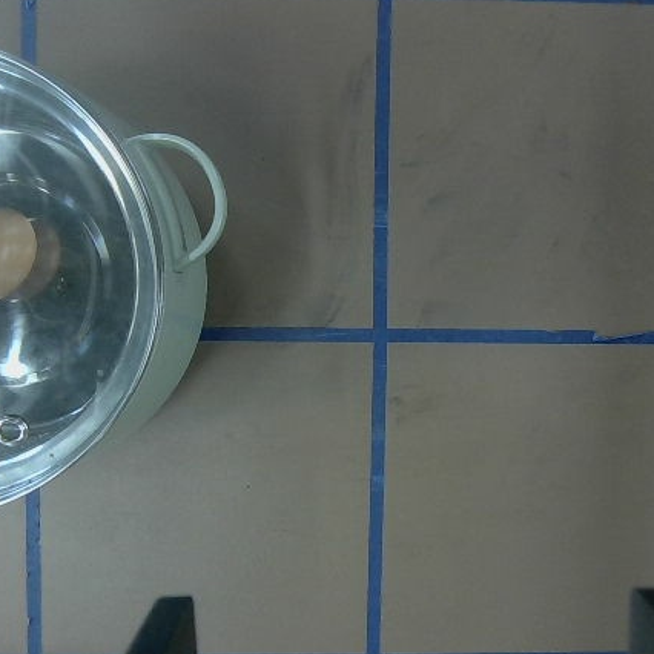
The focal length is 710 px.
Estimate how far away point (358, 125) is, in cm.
49.3
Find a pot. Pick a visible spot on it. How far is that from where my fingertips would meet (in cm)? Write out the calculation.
Where the fingertips would meet: at (407, 607), depth ≈ 16.0 cm
Pot: at (34, 249), depth ≈ 42.3 cm
Ahead = object depth − fingertip depth = 42.3 − 16.0 = 26.3 cm
Right of the fingertips ≈ -20.5 cm
Down from the fingertips ≈ -11.5 cm
Distance = √(ahead² + right² + down²) = √(26.3² + (-20.5)² + (-11.5)²) = 35.3 cm
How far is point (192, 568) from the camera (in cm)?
51.0
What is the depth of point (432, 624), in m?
0.52
